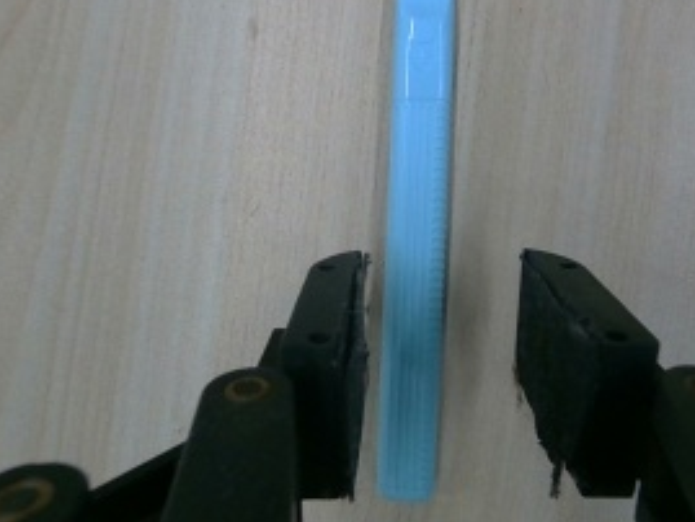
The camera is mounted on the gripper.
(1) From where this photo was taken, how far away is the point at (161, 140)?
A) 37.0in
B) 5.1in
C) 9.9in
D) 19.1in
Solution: B) 5.1in
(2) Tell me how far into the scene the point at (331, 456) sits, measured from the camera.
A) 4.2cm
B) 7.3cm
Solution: B) 7.3cm
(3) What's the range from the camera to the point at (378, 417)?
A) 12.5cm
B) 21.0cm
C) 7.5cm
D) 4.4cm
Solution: A) 12.5cm
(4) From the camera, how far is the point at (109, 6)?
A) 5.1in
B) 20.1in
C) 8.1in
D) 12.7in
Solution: A) 5.1in
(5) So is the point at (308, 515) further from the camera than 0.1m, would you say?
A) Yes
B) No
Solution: A) Yes
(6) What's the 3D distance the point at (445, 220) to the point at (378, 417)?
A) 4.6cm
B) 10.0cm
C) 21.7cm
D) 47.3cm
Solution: A) 4.6cm
